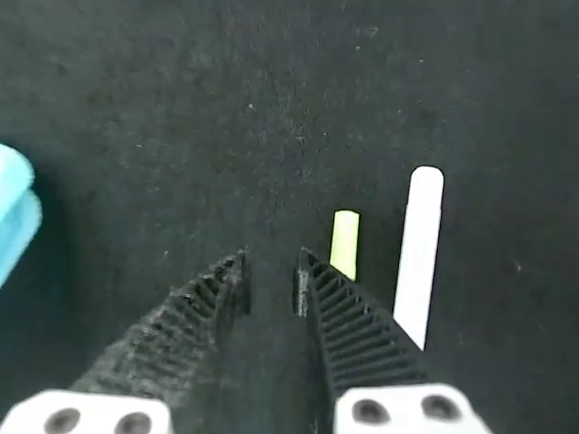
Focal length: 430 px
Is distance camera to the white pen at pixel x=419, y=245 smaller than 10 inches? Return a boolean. True
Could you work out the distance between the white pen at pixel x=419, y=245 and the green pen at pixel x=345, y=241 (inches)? It's about 1.2 inches.
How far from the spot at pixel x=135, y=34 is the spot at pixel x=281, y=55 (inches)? I'd say 2.4 inches.
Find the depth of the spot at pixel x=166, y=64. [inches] It's about 6.9 inches away.
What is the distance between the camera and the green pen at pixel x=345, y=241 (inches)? It's about 6.7 inches away.
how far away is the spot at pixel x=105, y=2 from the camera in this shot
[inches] Depth: 6.8 inches.
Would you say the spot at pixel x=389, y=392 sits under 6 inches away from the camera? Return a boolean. True
